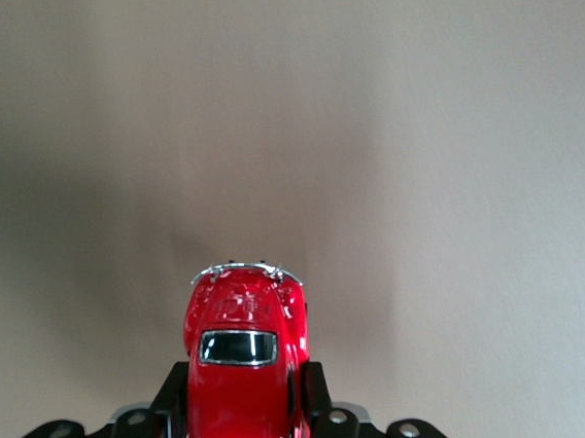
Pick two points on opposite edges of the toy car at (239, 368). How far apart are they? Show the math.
Actual span ≈ 3.8 cm
Edges: (190, 368), (301, 368)
Span in pixels = 301 − 190 = 111 px
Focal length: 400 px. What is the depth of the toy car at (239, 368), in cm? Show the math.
Depth = focal length × actual span ÷ span in pixels = 400 × 3.8 ÷ 111 = 13.7 cm
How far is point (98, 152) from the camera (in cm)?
17.5
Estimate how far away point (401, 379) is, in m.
0.177
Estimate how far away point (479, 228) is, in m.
0.159
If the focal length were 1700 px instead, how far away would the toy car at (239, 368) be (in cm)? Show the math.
Depth = focal length × actual span ÷ span in pixels = 1700 × 3.8 ÷ 111 = 58.2 cm
